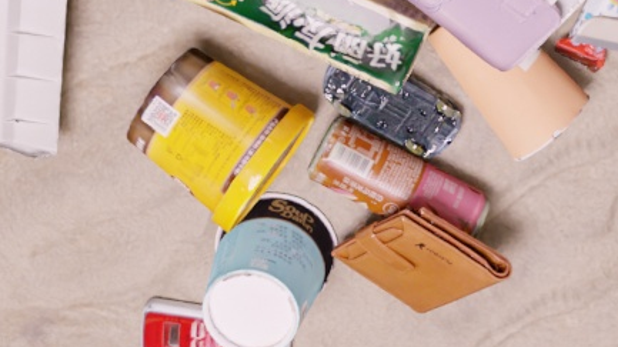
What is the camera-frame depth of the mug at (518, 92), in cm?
103.4
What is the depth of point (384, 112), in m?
1.053
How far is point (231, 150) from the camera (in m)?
1.000
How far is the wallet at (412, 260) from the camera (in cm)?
107.6
